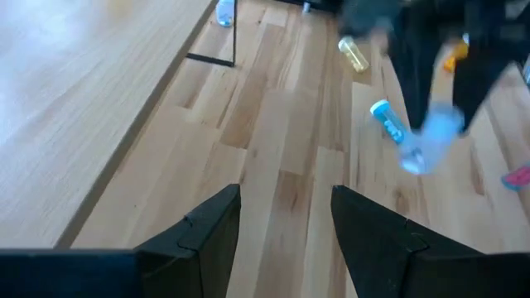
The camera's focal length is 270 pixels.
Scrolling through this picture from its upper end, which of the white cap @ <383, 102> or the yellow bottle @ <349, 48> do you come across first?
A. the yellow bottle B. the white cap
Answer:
A.
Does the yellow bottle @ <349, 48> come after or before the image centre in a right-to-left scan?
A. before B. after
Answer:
A.
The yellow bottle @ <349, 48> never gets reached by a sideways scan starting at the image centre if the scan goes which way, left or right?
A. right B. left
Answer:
B.
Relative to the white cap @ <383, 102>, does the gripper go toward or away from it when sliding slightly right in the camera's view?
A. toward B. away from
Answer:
A.
